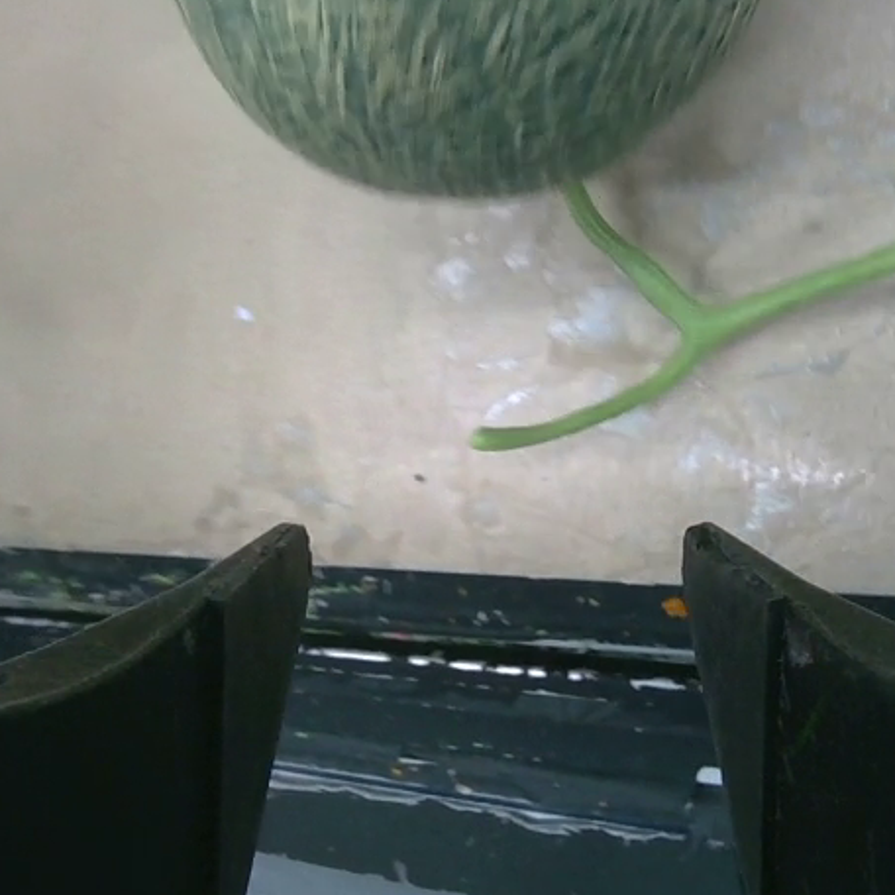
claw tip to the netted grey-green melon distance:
3.2 inches
